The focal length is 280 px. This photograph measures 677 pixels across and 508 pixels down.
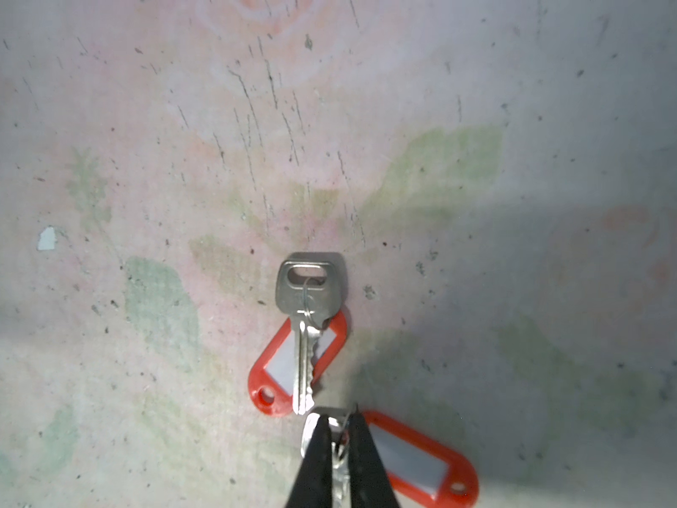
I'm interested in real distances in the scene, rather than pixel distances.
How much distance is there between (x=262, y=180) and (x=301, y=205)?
0.059ft

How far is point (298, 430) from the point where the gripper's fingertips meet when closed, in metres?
0.023

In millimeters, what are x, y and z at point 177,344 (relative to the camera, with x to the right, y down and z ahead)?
(-67, 36, 118)

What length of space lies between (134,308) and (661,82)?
0.655 ft

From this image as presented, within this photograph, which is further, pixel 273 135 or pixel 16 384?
pixel 16 384

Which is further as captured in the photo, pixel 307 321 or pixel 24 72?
pixel 24 72

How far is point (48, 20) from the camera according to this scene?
0.128 meters

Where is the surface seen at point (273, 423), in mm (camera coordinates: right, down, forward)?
(-26, 63, 110)

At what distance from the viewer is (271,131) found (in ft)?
0.361

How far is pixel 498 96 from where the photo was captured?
0.315ft

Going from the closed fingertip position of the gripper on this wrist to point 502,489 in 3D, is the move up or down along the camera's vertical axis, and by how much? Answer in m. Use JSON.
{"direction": "down", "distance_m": 0.021}

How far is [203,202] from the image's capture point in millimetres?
115

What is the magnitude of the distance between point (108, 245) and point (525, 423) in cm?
17.4

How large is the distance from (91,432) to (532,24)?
22.8 cm

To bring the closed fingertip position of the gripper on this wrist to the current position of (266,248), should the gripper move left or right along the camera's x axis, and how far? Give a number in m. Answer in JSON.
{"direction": "left", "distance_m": 0.026}

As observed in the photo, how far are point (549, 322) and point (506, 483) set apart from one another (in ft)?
0.176

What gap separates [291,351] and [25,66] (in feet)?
0.551

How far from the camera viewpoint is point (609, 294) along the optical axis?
0.090 metres

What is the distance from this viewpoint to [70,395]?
128 millimetres

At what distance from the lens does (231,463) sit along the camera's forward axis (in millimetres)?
113

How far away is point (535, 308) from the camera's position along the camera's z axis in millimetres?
94

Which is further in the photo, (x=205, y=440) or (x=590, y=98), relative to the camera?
(x=205, y=440)

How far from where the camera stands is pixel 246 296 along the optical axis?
11.2cm

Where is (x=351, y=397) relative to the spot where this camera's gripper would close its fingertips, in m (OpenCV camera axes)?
(0.006, -0.004, 0.012)

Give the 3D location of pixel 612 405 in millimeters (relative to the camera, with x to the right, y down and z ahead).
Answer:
(87, 45, 90)
